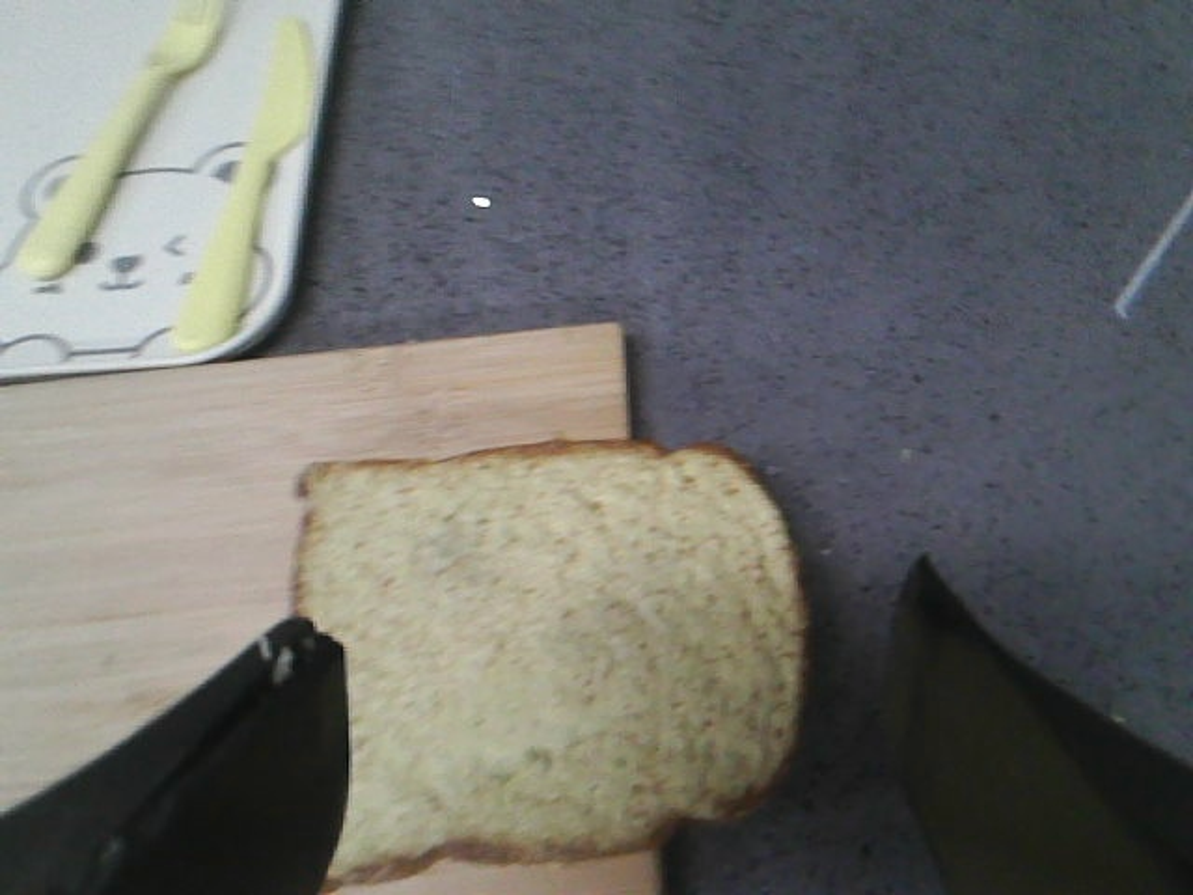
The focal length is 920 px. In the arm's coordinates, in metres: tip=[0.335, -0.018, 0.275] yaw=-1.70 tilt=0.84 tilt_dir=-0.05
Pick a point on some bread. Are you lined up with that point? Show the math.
Bread: pixel (569, 623)
Going straight down, the gripper lands at: (663, 795)
Gap right in the image ~ -0.025 m
Gap up in the image ~ 0.046 m
Image right, in the arm's axes = (cos(yaw), sin(yaw)) = (cos(-1.70), sin(-1.70)) = (-0.129, -0.992)
Image up, in the arm's axes = (-sin(yaw), cos(yaw)) = (0.992, -0.129)
Move = gap right * image right + gap up * image up = -0.025 * (-0.129, -0.992) + 0.046 * (0.992, -0.129) = (0.049, 0.019) m
Goal = tip + move = (0.335, -0.018) + (0.049, 0.019) = (0.384, 0.001) m
Length of the move = sqrt(0.049**2 + 0.019**2) = 0.053 m
Lined up (within 0.02 m)? 0.053 >= 0.02, so no
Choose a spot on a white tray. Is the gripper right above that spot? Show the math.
White tray: pixel (71, 55)
Going straight down, the gripper lands at: (663, 795)
Gap right in the image ~ -0.252 m
Gap up in the image ~ 0.320 m
Image right, in the arm's axes = (cos(yaw), sin(yaw)) = (cos(-1.70), sin(-1.70)) = (-0.129, -0.992)
Image up, in the arm's axes = (-sin(yaw), cos(yaw)) = (0.992, -0.129)
Move = gap right * image right + gap up * image up = -0.252 * (-0.129, -0.992) + 0.320 * (0.992, -0.129) = (0.350, 0.209) m
Goal = tip + move = (0.335, -0.018) + (0.350, 0.209) = (0.685, 0.191) m
Length of the move = sqrt(0.350**2 + 0.209**2) = 0.408 m
Lined up (within 0.02 m)? 0.408 >= 0.02, so no
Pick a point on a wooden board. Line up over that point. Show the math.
Wooden board: pixel (151, 504)
Going straight down, the gripper lands at: (663, 795)
Gap right in the image ~ -0.161 m
Gap up in the image ~ 0.093 m
Image right, in the arm's axes = (cos(yaw), sin(yaw)) = (cos(-1.70), sin(-1.70)) = (-0.129, -0.992)
Image up, in the arm's axes = (-sin(yaw), cos(yaw)) = (0.992, -0.129)
Move = gap right * image right + gap up * image up = -0.161 * (-0.129, -0.992) + 0.093 * (0.992, -0.129) = (0.113, 0.148) m
Goal = tip + move = (0.335, -0.018) + (0.113, 0.148) = (0.448, 0.130) m
Length of the move = sqrt(0.113**2 + 0.148**2) = 0.186 m
Lined up before the move (within 0.02 m)? 0.186 >= 0.02, so no
